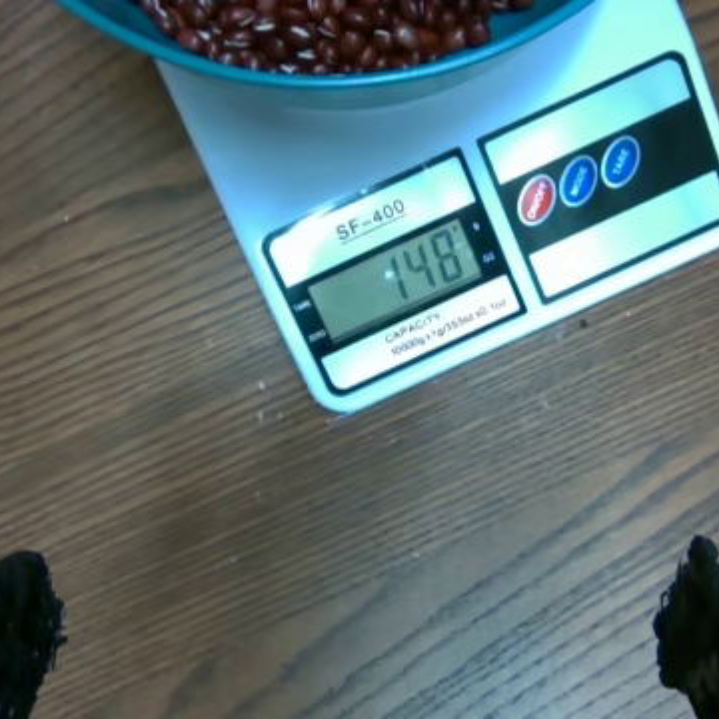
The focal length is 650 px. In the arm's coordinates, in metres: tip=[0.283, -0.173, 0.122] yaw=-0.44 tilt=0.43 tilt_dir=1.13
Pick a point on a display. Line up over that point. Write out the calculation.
Display: pixel (402, 270)
Where the gripper would land: (371, 449)
Gap right in the picture ≈ 0.010 m
Gap up in the picture ≈ 0.059 m
Picture right, in the arm's axes = (cos(yaw), sin(yaw)) = (cos(-0.44), sin(-0.44)) = (0.905, -0.426)
Picture up, in the arm's axes = (-sin(yaw), cos(yaw)) = (0.426, 0.905)
Move = gap right × picture right + gap up × picture up = 0.010 × (0.905, -0.426) + 0.059 × (0.426, 0.905) = (0.034, 0.049) m
Goal = tip + move = (0.283, -0.173) + (0.034, 0.049) = (0.317, -0.124) m
Length of the move = √(0.034² + 0.049²) = 0.060 m
Already lined up (within 0.02 m)? 0.060 ≥ 0.02, so no
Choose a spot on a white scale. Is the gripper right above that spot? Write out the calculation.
White scale: pixel (610, 238)
Where the gripper would land: (371, 449)
Gap right in the picture ≈ 0.075 m
Gap up in the picture ≈ 0.070 m
Picture right, in the arm's axes = (cos(yaw), sin(yaw)) = (cos(-0.44), sin(-0.44)) = (0.905, -0.426)
Picture up, in the arm's axes = (-sin(yaw), cos(yaw)) = (0.426, 0.905)
Move = gap right × picture right + gap up × picture up = 0.075 × (0.905, -0.426) + 0.070 × (0.426, 0.905) = (0.098, 0.031) m
Goal = tip + move = (0.283, -0.173) + (0.098, 0.031) = (0.381, -0.142) m
Length of the move = √(0.098² + 0.031²) = 0.103 m
Lined up (within 0.02 m)? 0.103 ≥ 0.02, so no
